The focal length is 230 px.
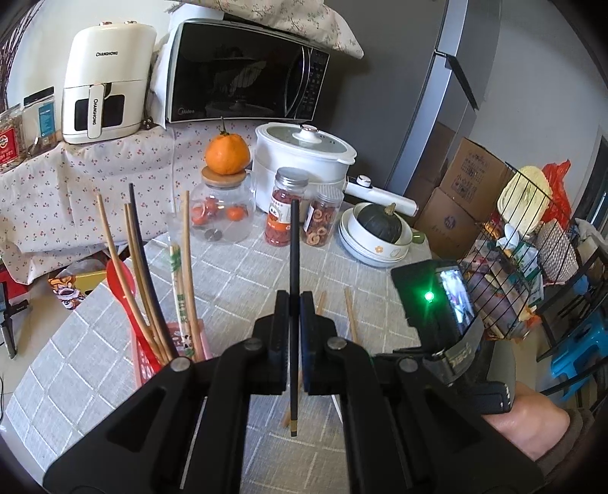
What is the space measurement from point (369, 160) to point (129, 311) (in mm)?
809

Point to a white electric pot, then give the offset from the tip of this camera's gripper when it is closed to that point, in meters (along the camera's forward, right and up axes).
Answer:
(304, 159), offset (0.295, 0.021, 0.187)

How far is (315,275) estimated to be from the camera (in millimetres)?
428

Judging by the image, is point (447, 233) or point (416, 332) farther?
point (447, 233)

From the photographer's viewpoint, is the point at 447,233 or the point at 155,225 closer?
the point at 155,225

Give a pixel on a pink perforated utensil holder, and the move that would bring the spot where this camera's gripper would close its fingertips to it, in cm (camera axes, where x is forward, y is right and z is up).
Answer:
(139, 359), offset (2.6, -13.9, -7.3)

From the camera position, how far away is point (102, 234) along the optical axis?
43.9 centimetres

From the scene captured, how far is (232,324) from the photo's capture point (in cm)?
31.2

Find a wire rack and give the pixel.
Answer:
(520, 235)

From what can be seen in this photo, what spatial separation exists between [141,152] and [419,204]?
1195 mm

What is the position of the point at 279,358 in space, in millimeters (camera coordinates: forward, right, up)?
(71, -5, -40)

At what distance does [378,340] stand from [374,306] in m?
0.072

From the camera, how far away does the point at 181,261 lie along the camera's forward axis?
7.07 inches

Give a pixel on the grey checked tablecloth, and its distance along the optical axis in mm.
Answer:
(235, 273), 387 mm

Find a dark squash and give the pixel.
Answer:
(376, 228)

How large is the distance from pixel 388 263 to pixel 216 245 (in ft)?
1.136

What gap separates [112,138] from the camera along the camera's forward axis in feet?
1.255

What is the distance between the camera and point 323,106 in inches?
32.45

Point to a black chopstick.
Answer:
(293,243)

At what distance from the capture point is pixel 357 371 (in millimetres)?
62

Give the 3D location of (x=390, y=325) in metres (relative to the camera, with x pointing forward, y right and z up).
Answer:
(0.370, 0.172, -0.153)

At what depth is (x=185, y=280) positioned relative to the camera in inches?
7.14
